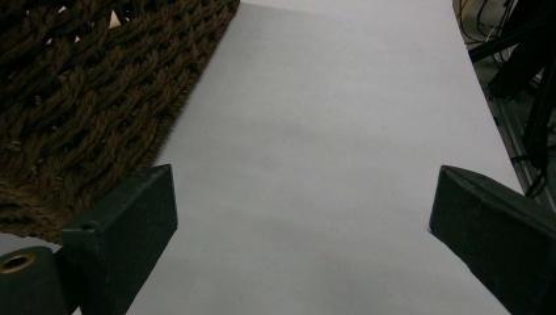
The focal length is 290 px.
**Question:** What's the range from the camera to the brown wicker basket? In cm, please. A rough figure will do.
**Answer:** Around 11 centimeters

